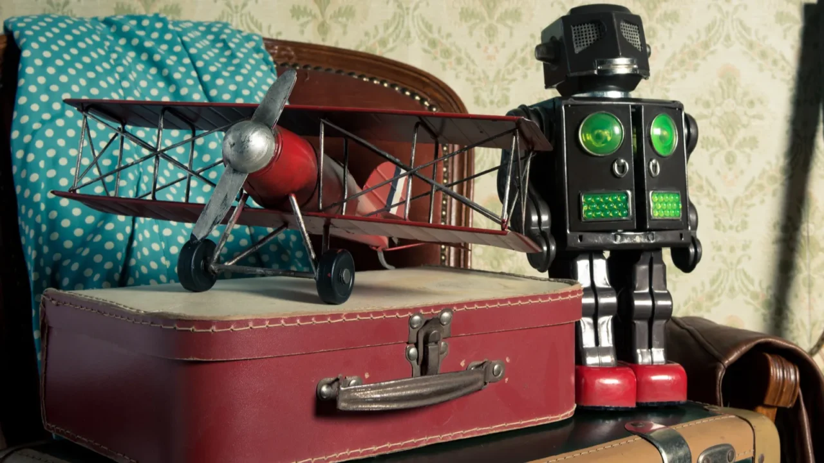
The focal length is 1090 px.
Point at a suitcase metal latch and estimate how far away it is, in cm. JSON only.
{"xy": [429, 342], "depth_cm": 71.3}
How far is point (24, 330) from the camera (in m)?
0.91
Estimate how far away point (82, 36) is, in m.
0.94
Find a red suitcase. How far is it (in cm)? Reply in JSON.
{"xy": [305, 366], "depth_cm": 66.9}
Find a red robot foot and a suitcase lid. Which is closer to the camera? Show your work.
Red robot foot: at (605, 387), depth ≈ 81.2 cm
Suitcase lid: at (305, 312), depth ≈ 66.6 cm
Depths: 66.6 < 81.2
Answer: suitcase lid
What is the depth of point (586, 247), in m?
0.83
